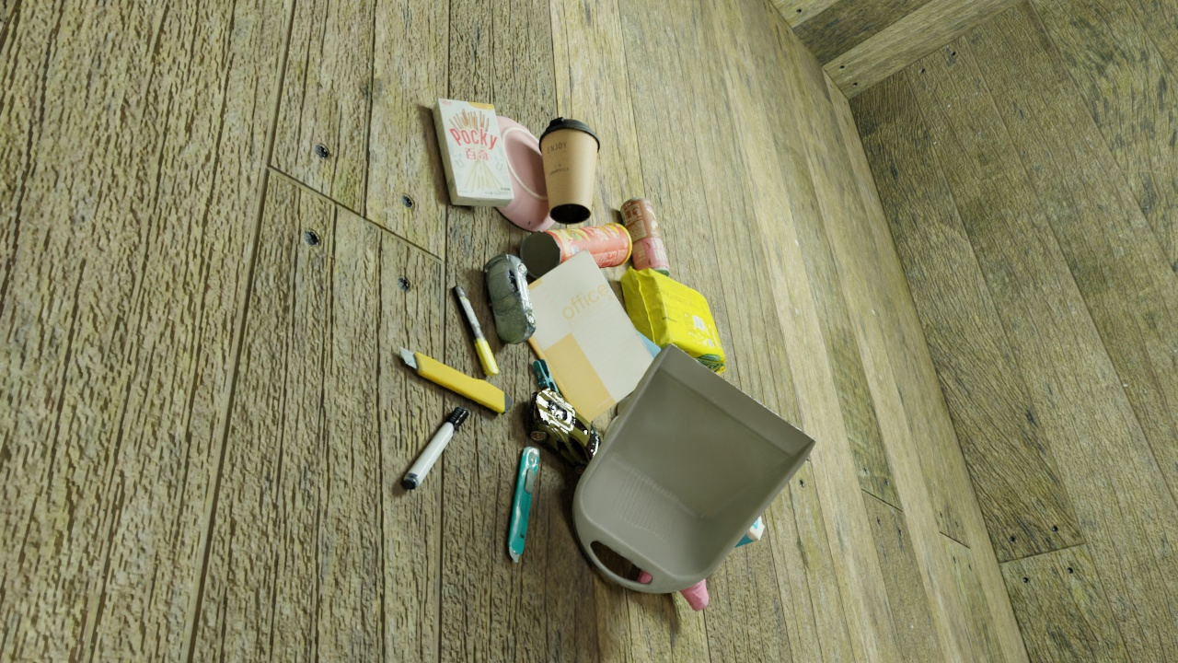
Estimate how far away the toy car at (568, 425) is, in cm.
110.4
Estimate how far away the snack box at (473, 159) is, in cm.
116.1
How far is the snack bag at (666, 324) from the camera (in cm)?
144.1
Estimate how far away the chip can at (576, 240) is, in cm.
127.1
